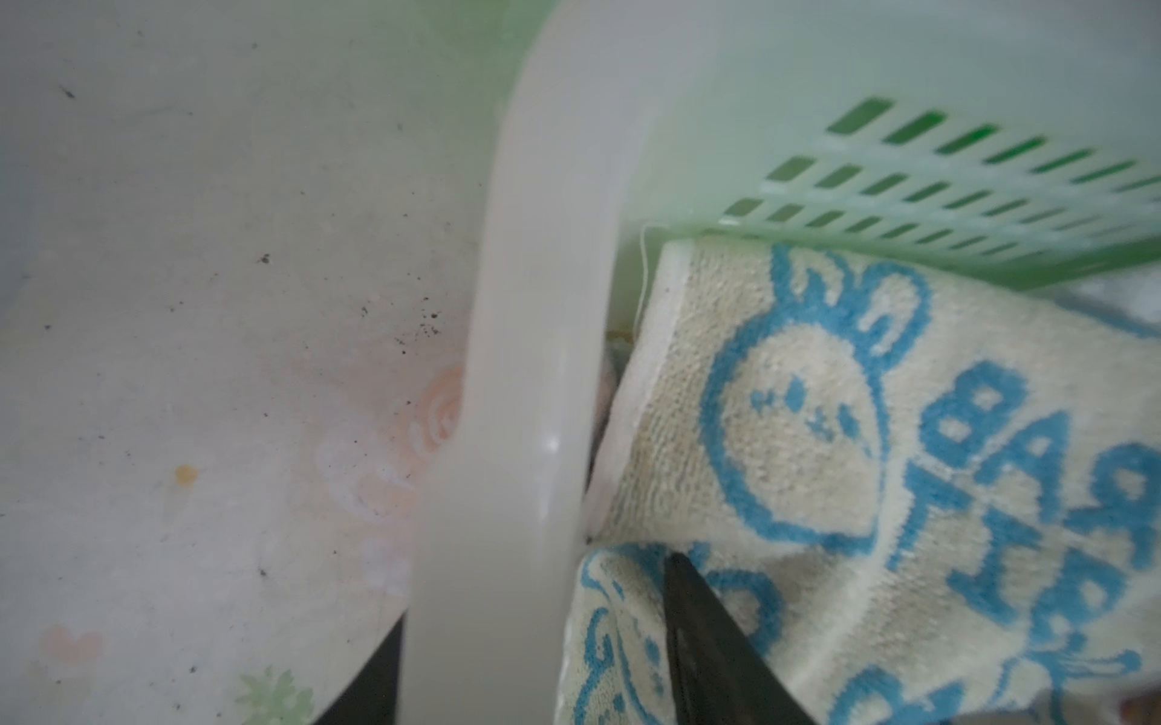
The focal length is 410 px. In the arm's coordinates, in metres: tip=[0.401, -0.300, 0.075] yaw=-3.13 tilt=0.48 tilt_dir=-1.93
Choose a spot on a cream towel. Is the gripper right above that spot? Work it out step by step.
Cream towel: at (884, 436)
Going straight down, the gripper lands at: (533, 491)
Error right in the image: about 0.072 m
Error up in the image: about 0.031 m
Image right, in the arm's axes = (cos(yaw), sin(yaw)) = (cos(-3.13), sin(-3.13)) = (-1.000, -0.012)
Image up, in the arm's axes = (-sin(yaw), cos(yaw)) = (0.012, -1.000)
Move = error right * image right + error up * image up = 0.072 * (-1.000, -0.012) + 0.031 * (0.012, -1.000) = (-0.072, -0.032) m
Goal = tip + move = (0.401, -0.300) + (-0.072, -0.032) = (0.329, -0.332) m
Distance to move = sqrt((-0.072)^2 + (-0.032)^2) = 0.079 m
Lined up (within 0.02 m)? 0.079 >= 0.02, so no
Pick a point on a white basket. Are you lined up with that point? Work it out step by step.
White basket: at (945, 134)
Going straight down, the gripper lands at: (533, 491)
Error right in the image: about 0.058 m
Error up in the image: about 0.083 m
Image right, in the arm's axes = (cos(yaw), sin(yaw)) = (cos(-3.13), sin(-3.13)) = (-1.000, -0.012)
Image up, in the arm's axes = (-sin(yaw), cos(yaw)) = (0.012, -1.000)
Move = error right * image right + error up * image up = 0.058 * (-1.000, -0.012) + 0.083 * (0.012, -1.000) = (-0.057, -0.084) m
Goal = tip + move = (0.401, -0.300) + (-0.057, -0.084) = (0.344, -0.384) m
Distance to move = sqrt((-0.057)^2 + (-0.084)^2) = 0.102 m
Lined up (within 0.02 m)? 0.102 >= 0.02, so no
